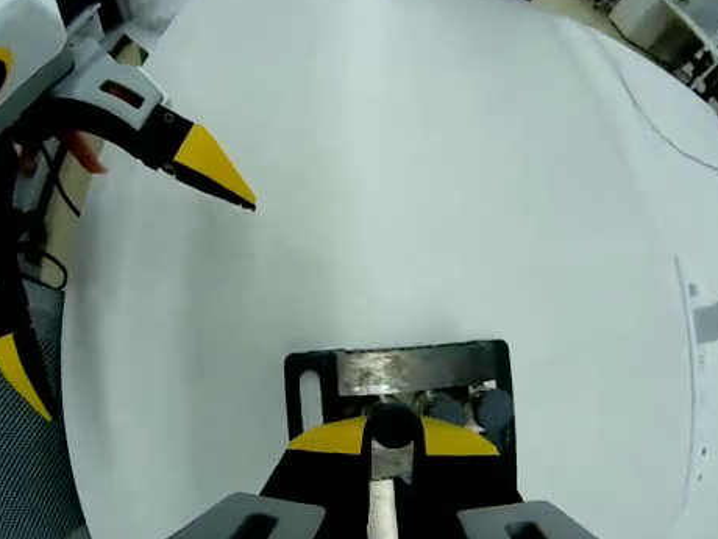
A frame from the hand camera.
How far away does the dark round rubber stopper seen at column 395, row 425 sit from the point where this was shot? Report lengths in millimetres. 114 mm
Which one's nearer, the spot at column 454, row 449 or the spot at column 356, row 71? The spot at column 454, row 449
what depth is the spot at column 110, row 300 at
Report lengths in millimetres. 178 mm
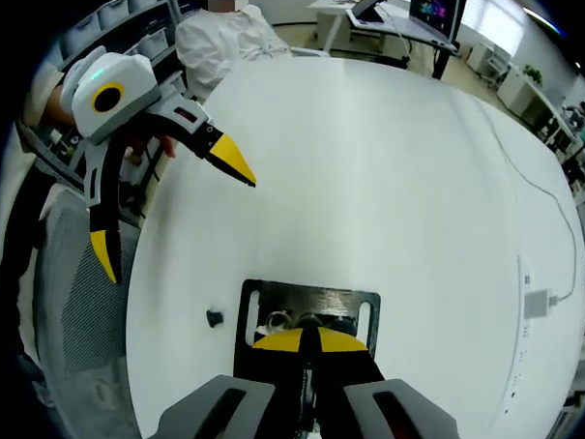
How far away does the vise seen at column 309, row 300 sit from the point where this was shot? Report lengths in millimetres. 146 mm
Which one's nearer, the spot at column 209, row 175 or the spot at column 215, row 114? The spot at column 209, row 175
what depth is the spot at column 349, row 278 at
Report lengths in millimetres. 189 mm
